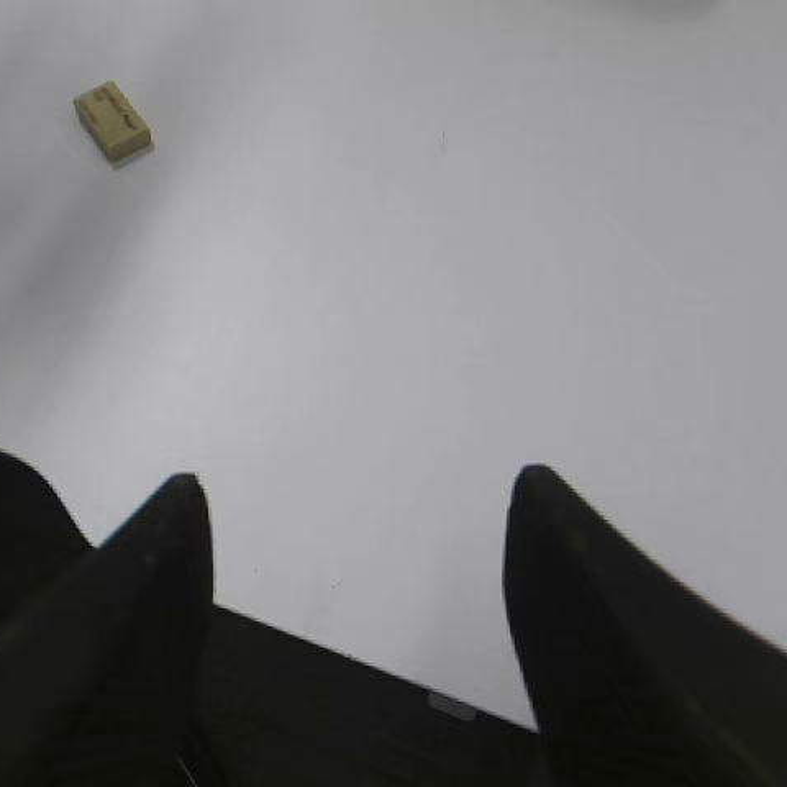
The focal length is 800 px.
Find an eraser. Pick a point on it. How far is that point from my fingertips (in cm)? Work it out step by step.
Where the fingertips would meet: pixel (364, 532), depth ≈ 12.1 cm
Eraser: pixel (109, 115), depth ≈ 36.2 cm
Forward = object depth - fingertip depth = 36.2 - 12.1 = 24.1 cm
Right of the fingertips ≈ -11.7 cm
Down from the fingertips ≈ -13.7 cm
Distance = √(forward² + right² + down²) = √(24.1² + (-11.7)² + (-13.7)²) = 30.1 cm
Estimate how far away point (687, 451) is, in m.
0.342
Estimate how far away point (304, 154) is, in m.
0.377
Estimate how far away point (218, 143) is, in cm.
37.5
